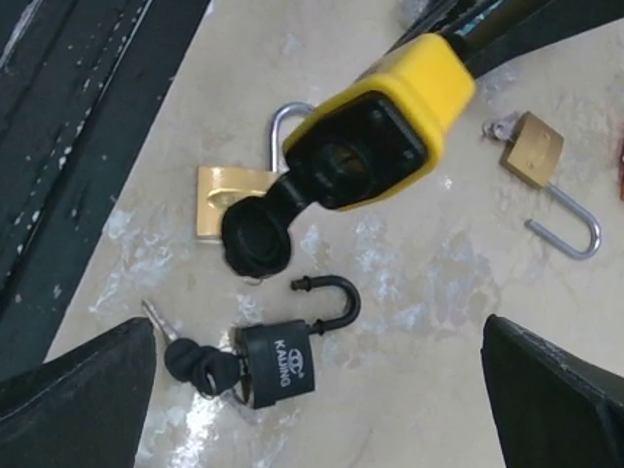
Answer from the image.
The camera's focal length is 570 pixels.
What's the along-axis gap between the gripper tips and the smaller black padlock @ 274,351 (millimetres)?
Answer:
122
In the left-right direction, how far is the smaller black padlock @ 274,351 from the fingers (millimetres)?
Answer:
32 left
